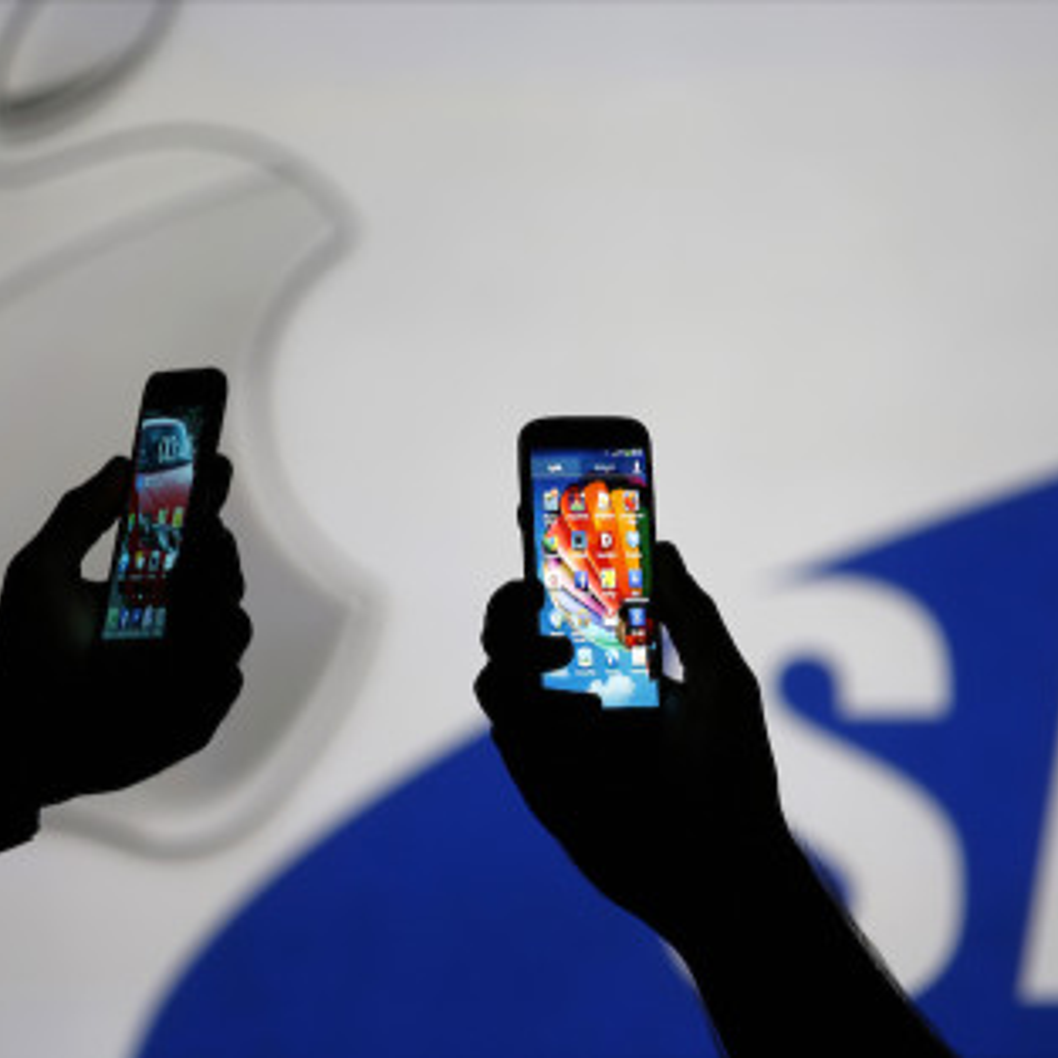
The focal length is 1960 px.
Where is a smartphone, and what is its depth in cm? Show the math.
Pixel: (593, 552)
Edges: (572, 420), (616, 708)
Apparent size = sqrt((616 - 572)^2 + (708 - 420)^2) = 291 px
True size ≈ 12.4 cm
Distance from the camera = focal length * true size / apparent size = 1960 * 12.4 / 291 = 83.5 cm
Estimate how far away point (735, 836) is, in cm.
68.8
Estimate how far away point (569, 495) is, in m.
0.840
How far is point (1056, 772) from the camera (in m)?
1.155
